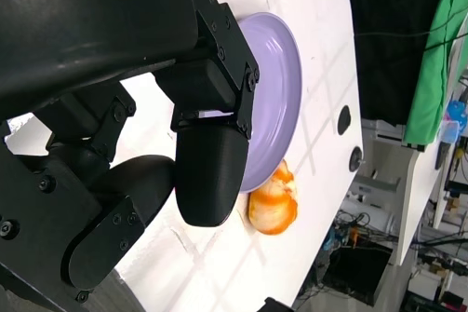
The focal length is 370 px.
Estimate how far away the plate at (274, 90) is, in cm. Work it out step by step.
Physical size ~ 19.8 cm
Edge pixels: (269, 13), (271, 174)
Size in the image = sqrt((271 - 269)**2 + (174 - 13)**2) = 161 px
Depth = focal length * physical size / size in the image = 370 * 19.8 / 161 = 45.5 cm
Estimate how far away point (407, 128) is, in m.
1.03
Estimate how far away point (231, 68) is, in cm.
12.9
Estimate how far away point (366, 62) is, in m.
0.97
